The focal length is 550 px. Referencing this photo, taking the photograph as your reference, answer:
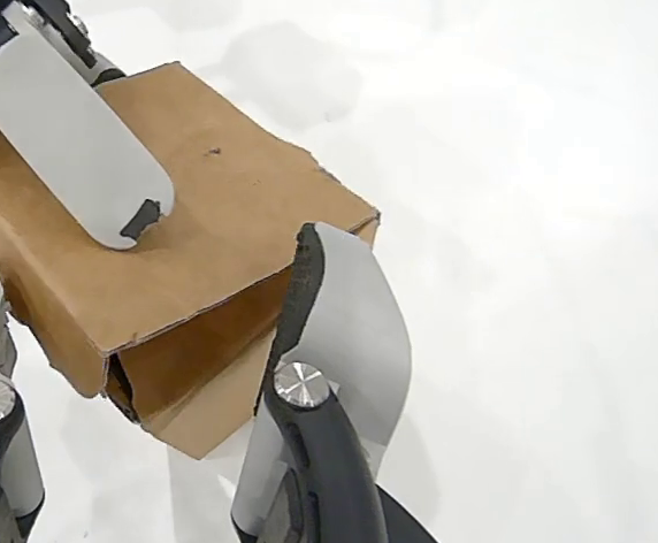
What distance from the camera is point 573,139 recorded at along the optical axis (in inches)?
9.50

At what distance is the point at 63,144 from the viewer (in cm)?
10.5

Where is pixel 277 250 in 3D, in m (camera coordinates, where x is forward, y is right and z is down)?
(0.121, -0.013, -0.004)

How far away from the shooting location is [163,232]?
0.392 feet

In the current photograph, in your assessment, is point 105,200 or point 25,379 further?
point 25,379

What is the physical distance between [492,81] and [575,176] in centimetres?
5.3

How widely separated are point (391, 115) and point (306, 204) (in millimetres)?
130

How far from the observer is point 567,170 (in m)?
0.236

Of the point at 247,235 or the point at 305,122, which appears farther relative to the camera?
the point at 305,122

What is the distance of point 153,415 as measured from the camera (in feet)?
0.406

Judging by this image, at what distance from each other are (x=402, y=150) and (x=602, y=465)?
0.130 meters

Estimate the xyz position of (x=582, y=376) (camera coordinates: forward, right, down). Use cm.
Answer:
(20.6, 7.8, 3.5)

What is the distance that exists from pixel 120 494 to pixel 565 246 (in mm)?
183

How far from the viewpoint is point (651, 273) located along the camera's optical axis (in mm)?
220

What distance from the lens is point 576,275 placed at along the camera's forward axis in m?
0.220

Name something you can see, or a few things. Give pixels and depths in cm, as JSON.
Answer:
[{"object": "white table", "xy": [609, 244], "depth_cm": 22.4}, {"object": "brown carton", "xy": [208, 186], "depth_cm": 12.9}]

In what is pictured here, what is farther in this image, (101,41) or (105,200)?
(101,41)

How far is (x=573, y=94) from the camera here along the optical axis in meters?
0.250
